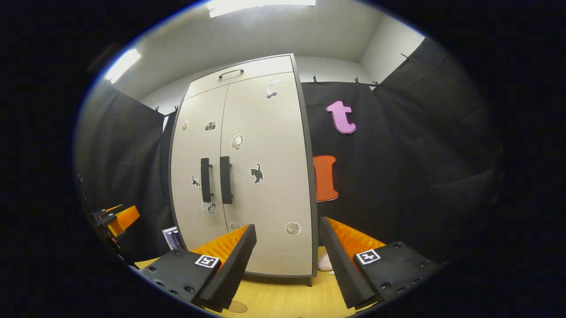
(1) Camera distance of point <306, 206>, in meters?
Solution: 0.350 meters
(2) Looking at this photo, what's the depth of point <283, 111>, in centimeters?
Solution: 39.6 centimeters
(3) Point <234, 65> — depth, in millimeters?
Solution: 485 millimeters
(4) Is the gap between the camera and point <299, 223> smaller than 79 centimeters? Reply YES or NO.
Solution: YES
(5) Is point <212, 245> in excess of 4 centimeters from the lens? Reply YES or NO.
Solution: YES
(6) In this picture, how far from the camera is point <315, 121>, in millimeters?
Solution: 904 millimeters
